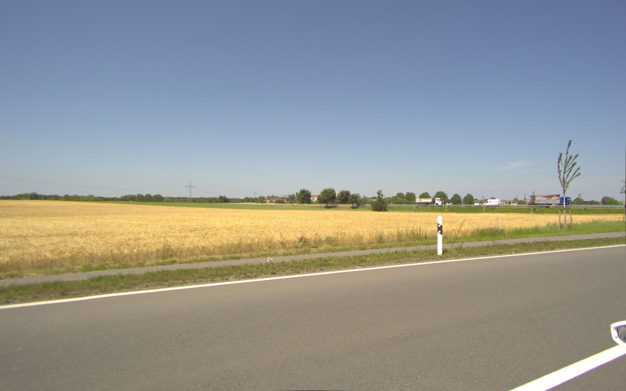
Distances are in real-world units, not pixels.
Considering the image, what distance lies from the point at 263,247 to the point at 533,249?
9.76 meters

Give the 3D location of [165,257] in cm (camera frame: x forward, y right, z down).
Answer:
(1156, -539, 208)

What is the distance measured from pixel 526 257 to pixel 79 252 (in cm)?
1375

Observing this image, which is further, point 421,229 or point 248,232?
point 421,229

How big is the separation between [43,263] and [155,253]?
132 inches

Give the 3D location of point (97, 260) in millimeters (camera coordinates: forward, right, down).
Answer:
(10508, -7123, 1983)

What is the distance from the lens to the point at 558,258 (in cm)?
793

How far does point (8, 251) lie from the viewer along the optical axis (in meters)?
10.4

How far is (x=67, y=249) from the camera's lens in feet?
36.6

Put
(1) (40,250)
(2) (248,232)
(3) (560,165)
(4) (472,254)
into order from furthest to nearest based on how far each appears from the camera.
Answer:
(3) (560,165) > (2) (248,232) > (1) (40,250) > (4) (472,254)

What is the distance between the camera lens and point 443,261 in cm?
747

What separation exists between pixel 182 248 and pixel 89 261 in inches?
121

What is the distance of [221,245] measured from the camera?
13.5 meters

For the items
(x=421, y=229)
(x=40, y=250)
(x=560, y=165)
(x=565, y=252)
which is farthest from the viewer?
(x=560, y=165)

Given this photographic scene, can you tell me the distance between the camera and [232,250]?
44.4 ft

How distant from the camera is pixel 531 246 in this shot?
993 centimetres

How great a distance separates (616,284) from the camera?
5.71 metres

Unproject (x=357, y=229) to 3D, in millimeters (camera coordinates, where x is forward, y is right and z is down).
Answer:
(16982, 2245, 1618)

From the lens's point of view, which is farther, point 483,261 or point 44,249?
point 44,249

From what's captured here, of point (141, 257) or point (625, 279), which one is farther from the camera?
point (141, 257)

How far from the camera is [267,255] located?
12.2 m

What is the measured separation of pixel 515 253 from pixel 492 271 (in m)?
2.87

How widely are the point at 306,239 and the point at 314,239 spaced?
0.40 meters
